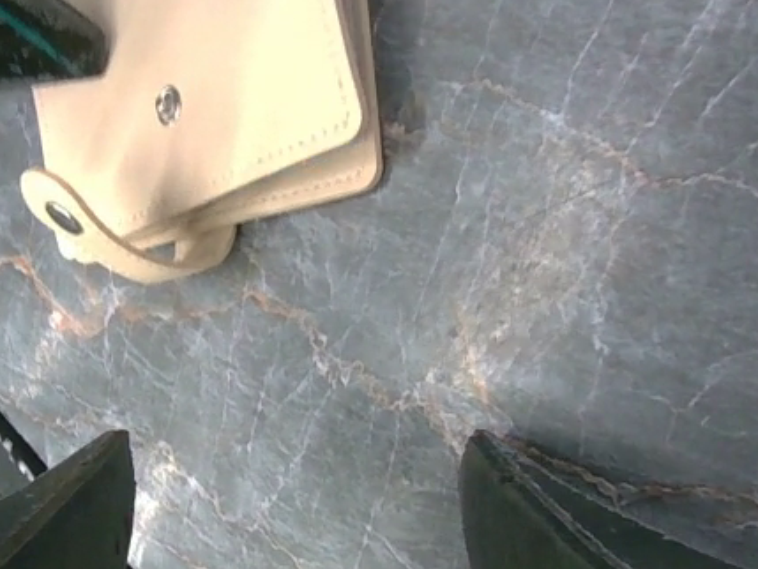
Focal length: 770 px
Q: Follow the gripper's pointing line: does it get within 2 centimeters of the card holder at [216, 136]?
[a] Yes [b] No
A: b
Q: If the gripper moves 10 centimeters in the direction it points, is it still short of the card holder at [216, 136], or not?
[a] Yes [b] No
A: b
